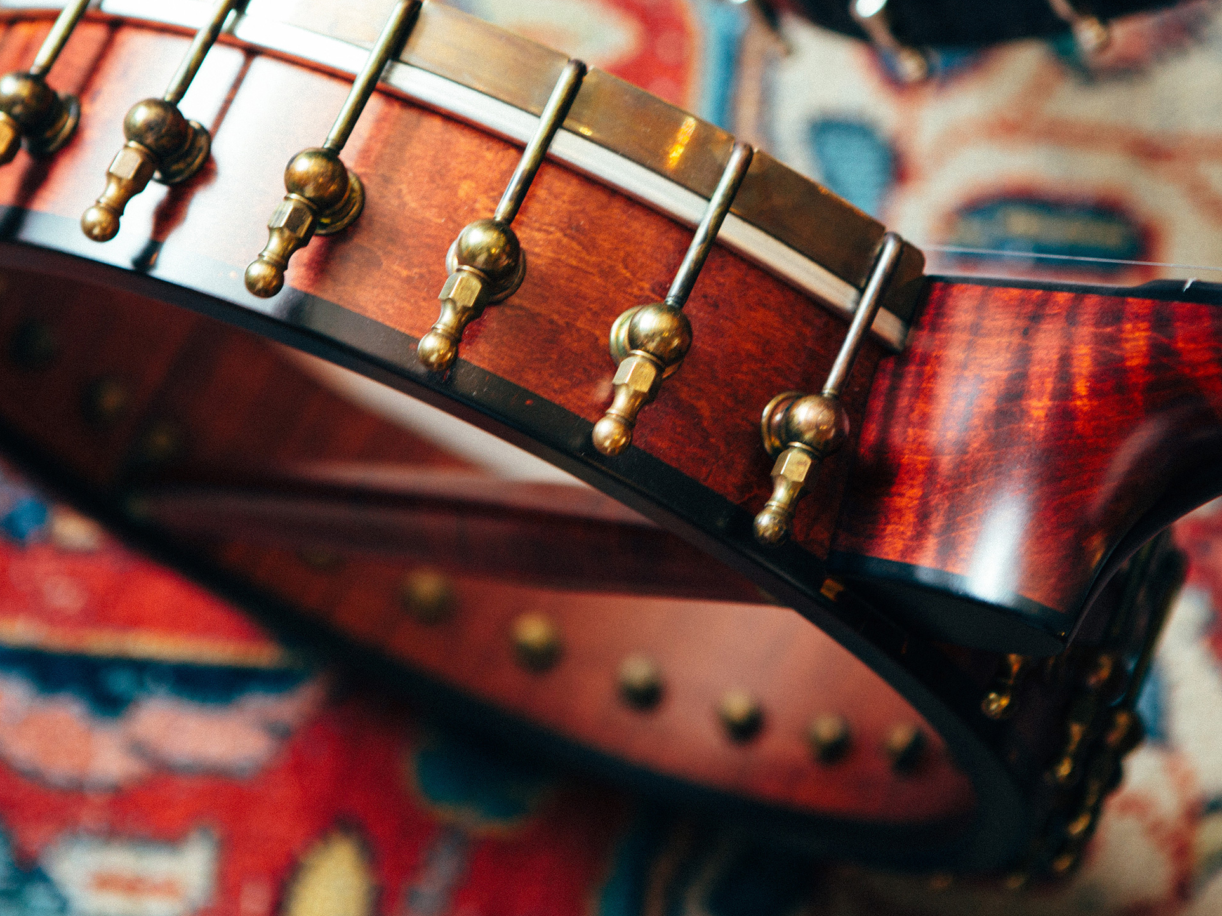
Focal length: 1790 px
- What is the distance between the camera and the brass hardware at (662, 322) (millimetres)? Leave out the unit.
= 383
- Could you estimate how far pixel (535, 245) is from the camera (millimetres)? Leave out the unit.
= 399
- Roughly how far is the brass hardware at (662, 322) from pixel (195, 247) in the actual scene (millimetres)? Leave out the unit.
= 108
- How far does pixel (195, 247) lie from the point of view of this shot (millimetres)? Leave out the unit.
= 403
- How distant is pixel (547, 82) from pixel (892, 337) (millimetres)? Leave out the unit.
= 99
